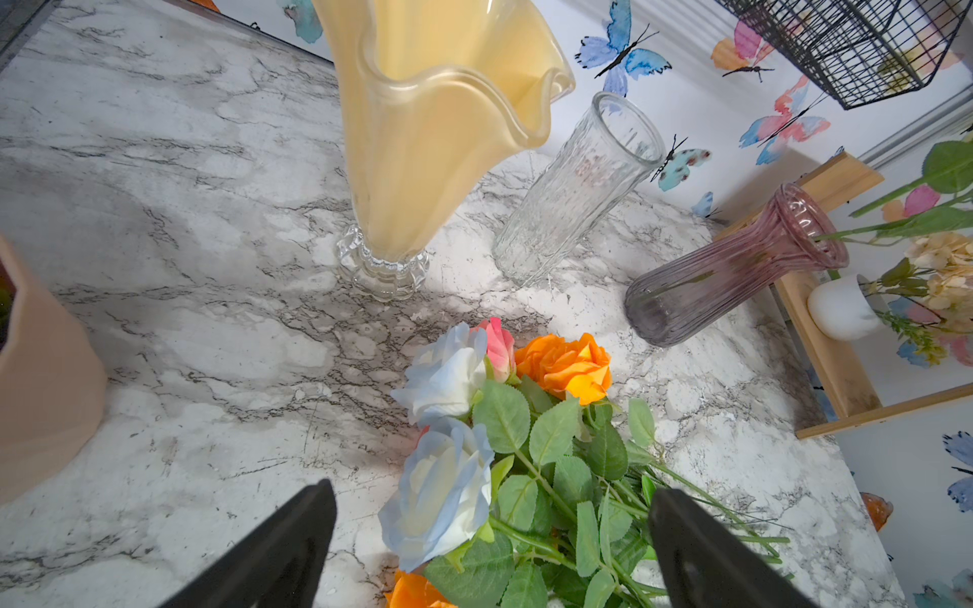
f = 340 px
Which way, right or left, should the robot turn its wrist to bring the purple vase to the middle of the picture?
right
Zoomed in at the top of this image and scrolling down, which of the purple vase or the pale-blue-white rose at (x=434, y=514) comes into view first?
the purple vase
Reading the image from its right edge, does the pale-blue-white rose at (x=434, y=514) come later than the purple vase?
yes
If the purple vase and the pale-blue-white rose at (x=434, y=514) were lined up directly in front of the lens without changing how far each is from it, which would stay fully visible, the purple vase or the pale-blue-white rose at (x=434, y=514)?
the pale-blue-white rose
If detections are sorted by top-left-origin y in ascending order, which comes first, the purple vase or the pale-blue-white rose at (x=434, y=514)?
the purple vase
